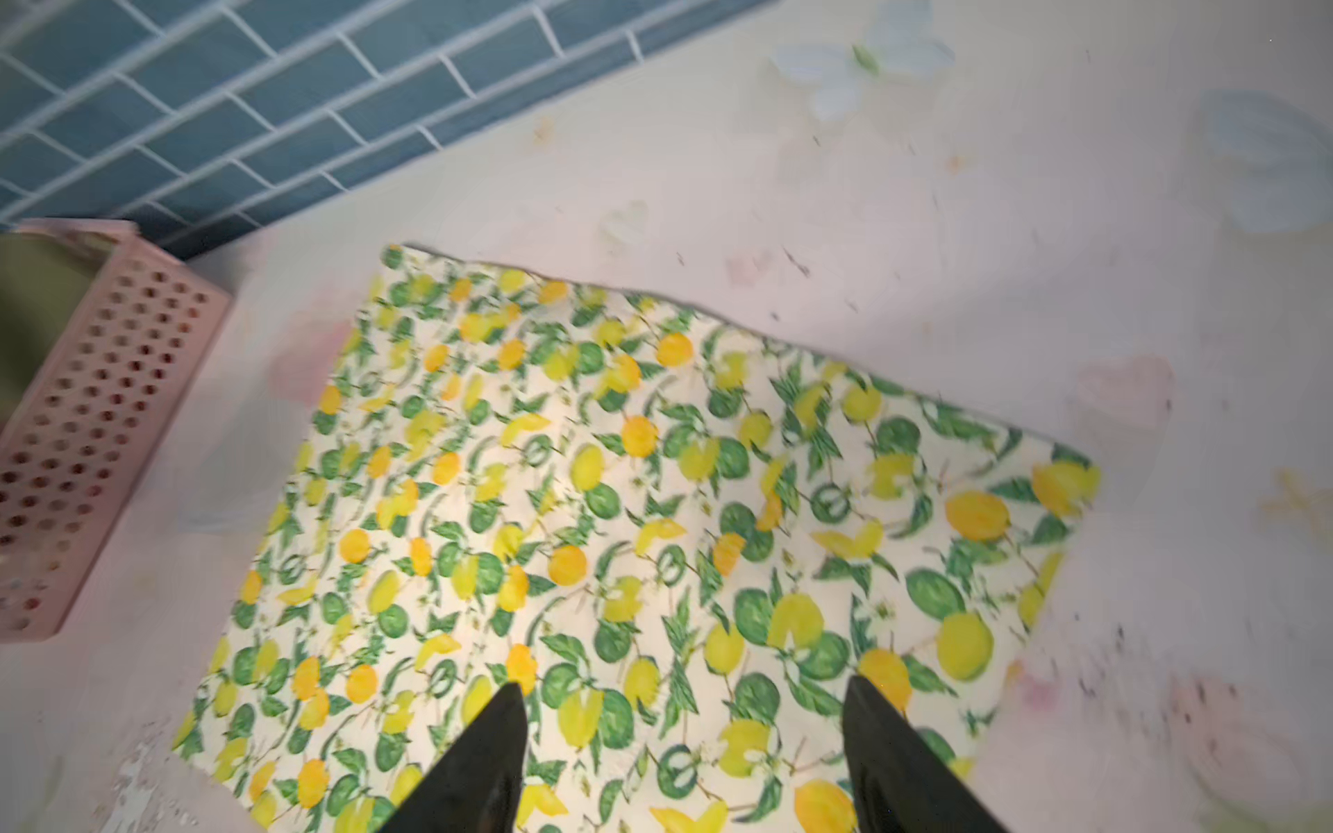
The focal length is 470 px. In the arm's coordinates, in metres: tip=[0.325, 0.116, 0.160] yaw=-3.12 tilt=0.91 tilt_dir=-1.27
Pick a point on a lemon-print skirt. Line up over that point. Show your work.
Lemon-print skirt: pixel (613, 505)
Where the gripper would land: (775, 668)
Error right in the image ≈ -0.085 m
Error up in the image ≈ 0.079 m
Image right, in the arm's axes = (cos(yaw), sin(yaw)) = (cos(-3.12), sin(-3.12)) = (-1.000, -0.022)
Image up, in the arm's axes = (-sin(yaw), cos(yaw)) = (0.022, -1.000)
Move = error right × image right + error up × image up = -0.085 × (-1.000, -0.022) + 0.079 × (0.022, -1.000) = (0.087, -0.077) m
New position = tip + move = (0.325, 0.116) + (0.087, -0.077) = (0.412, 0.039) m
Distance to move = √(0.087² + (-0.077)²) = 0.116 m
Lined up already (within 0.02 m)? 0.116 ≥ 0.02, so no
